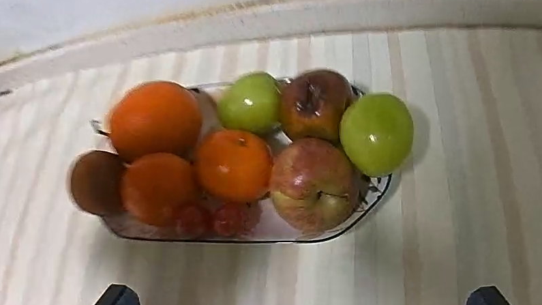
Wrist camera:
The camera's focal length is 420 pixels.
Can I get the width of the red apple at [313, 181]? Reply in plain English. The estimated width of the red apple at [313, 181] is 6.0 cm.
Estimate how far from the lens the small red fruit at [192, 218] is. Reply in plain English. The small red fruit at [192, 218] appears at a camera distance of 30.7 cm.
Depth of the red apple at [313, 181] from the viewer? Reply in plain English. The red apple at [313, 181] has a depth from the camera of 28.0 cm.
